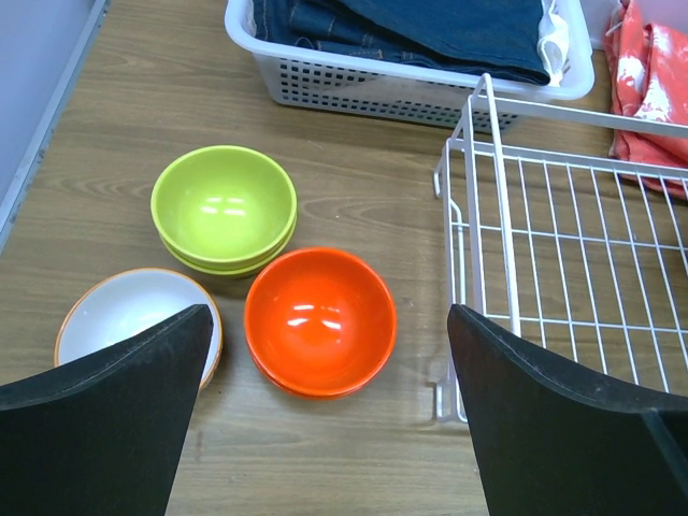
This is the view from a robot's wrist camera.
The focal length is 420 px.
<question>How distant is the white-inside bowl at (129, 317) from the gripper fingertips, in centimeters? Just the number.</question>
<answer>23.7</answer>
